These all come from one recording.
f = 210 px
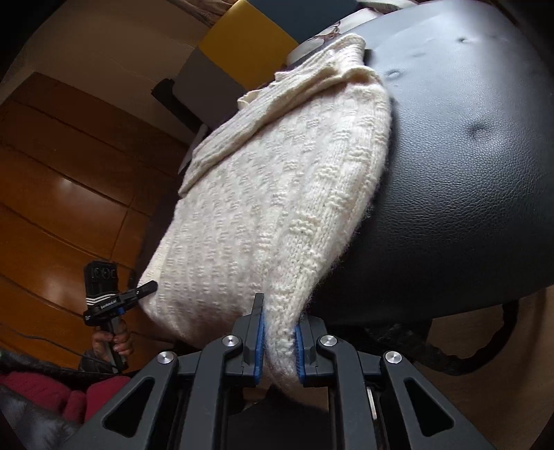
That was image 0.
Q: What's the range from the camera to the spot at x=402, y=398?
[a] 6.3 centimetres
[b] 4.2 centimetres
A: [b]
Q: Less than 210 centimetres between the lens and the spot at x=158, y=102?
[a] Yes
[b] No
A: [a]
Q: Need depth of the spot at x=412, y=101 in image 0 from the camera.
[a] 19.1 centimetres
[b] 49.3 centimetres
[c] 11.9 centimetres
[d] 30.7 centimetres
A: [c]
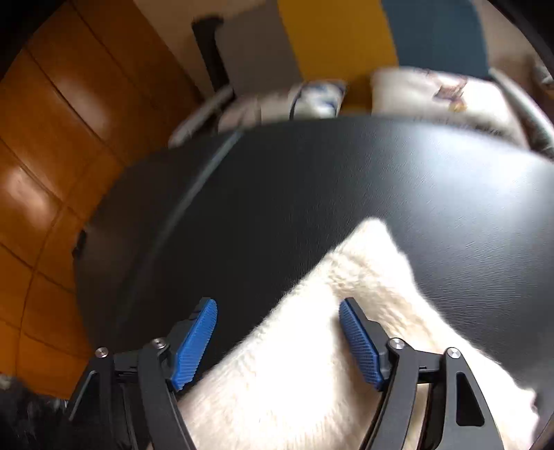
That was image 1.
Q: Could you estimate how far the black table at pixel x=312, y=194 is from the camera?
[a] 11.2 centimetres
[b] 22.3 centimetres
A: [b]
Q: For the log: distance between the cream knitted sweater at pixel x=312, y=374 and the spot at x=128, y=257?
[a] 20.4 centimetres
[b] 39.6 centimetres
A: [b]
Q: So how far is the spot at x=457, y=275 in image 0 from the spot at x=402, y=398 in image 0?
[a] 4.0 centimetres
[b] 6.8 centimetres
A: [b]
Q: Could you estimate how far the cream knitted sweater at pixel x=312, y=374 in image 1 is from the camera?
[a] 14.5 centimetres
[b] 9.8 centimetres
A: [b]
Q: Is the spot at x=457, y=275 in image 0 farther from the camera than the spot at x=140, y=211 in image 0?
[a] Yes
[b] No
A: [b]
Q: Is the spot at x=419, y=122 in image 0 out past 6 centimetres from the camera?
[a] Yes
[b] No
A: [a]
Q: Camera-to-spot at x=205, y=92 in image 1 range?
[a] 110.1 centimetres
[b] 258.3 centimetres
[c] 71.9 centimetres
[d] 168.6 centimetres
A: [a]
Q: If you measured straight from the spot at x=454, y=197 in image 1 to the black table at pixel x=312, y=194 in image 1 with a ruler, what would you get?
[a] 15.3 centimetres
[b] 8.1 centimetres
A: [a]
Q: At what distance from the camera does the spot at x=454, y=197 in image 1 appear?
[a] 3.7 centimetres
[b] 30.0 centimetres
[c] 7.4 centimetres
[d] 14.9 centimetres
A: [d]
